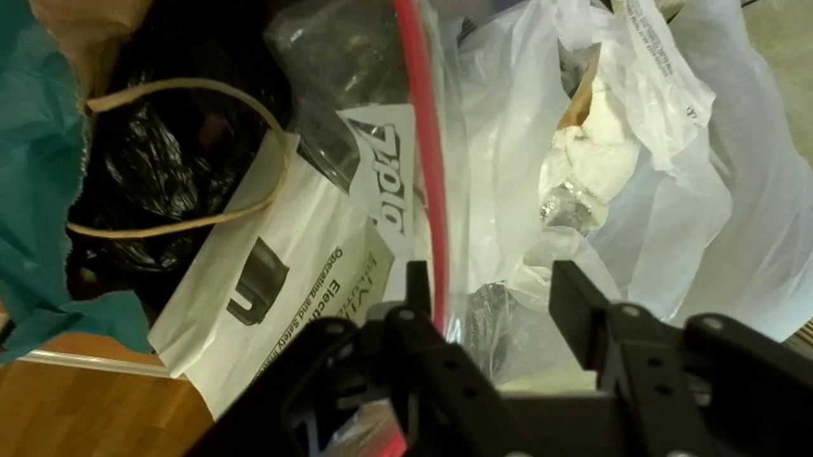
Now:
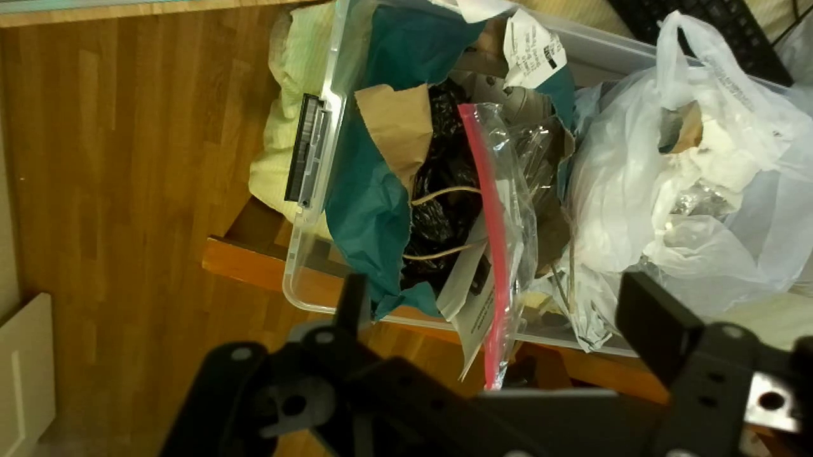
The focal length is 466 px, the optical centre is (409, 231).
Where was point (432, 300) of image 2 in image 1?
[143, 329]
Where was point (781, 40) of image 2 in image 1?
hidden
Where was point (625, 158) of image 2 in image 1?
[504, 102]
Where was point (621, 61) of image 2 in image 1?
out of view
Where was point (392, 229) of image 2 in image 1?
[55, 169]
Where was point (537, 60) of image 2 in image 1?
out of view
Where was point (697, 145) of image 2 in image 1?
[579, 124]
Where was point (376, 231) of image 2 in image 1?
[28, 176]
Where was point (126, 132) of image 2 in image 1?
out of view
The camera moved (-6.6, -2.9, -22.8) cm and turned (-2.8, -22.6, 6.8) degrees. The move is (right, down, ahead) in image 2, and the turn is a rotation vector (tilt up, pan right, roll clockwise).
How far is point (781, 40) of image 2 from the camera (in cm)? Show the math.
Same point in image 1: hidden, so can't triangulate
Depth ≈ 57.6 cm
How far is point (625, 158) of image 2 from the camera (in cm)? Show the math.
Same point in image 1: (504, 102)
Lens distortion: small
Without the rotation = (504, 102) rotated by (2.8, 22.6, -6.8) degrees = (706, 27)
Parallax in y = 27 − 158 = -131 px
Pixels from centre = 27 − 231 = -204 px
Depth = (focal length × move down − pixels from centre × move ahead) / parallax = (466 × (-2.9) − (-204) × (-22.8)) / (-131) = (-1351.4 − 4651.2) / (-131) = -6002.6 / (-131) = 45.8 cm
